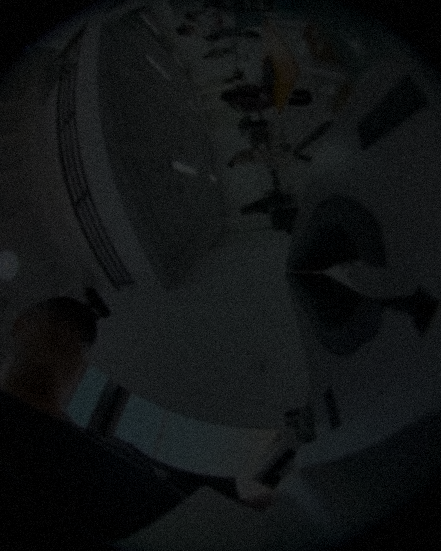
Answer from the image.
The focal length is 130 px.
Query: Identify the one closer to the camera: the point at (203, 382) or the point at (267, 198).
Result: The point at (203, 382)
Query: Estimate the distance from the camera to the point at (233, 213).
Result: 5.46 metres
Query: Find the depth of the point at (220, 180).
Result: 4.71 metres
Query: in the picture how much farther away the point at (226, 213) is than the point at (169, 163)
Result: 3.75 metres
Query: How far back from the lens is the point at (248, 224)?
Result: 4.50 metres
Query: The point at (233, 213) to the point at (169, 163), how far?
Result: 4.01 metres
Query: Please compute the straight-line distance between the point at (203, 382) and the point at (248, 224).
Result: 4.63 metres
